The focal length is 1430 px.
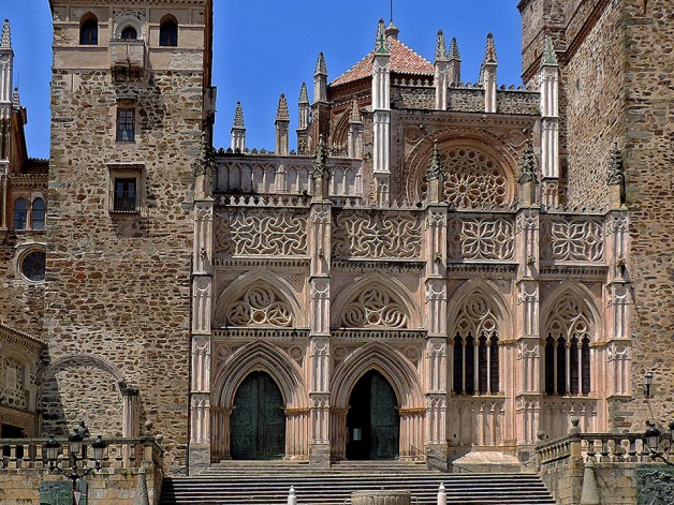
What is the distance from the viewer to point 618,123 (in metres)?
44.0

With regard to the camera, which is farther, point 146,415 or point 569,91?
point 569,91

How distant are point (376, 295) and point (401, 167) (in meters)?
7.29

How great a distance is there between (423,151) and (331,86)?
34.6ft

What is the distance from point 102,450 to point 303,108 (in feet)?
89.3

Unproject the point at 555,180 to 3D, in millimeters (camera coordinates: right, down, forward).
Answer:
(7420, -2448, 48999)

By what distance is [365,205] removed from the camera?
44.6m

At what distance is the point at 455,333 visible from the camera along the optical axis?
43.4 m

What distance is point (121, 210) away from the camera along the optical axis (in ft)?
143

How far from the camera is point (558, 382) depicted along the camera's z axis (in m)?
43.3

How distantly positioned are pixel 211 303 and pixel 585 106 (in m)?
14.7

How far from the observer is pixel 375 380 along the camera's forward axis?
43.2 meters

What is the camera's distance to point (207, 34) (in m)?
48.3

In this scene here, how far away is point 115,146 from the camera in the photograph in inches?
1735

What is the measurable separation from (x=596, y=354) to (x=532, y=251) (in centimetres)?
363

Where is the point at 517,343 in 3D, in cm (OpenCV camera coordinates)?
(539, 272, 4302)

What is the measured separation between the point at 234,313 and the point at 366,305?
13.0 feet

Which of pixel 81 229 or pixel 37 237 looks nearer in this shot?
pixel 81 229

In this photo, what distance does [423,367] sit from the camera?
141 feet

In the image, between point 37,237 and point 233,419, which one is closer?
point 233,419

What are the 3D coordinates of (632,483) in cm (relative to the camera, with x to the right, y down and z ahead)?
(725, 566, 3561)
